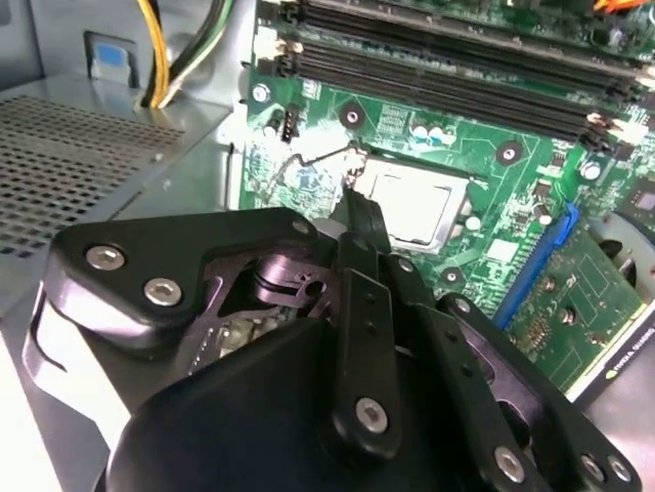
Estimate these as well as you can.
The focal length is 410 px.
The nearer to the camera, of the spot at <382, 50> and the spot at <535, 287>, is the spot at <382, 50>.
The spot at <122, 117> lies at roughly 169 mm from the camera.
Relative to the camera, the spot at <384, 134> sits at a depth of 191 mm.
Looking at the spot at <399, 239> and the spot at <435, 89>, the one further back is the spot at <399, 239>.
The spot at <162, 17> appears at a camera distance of 182 mm.
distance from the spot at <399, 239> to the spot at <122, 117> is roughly 142 mm
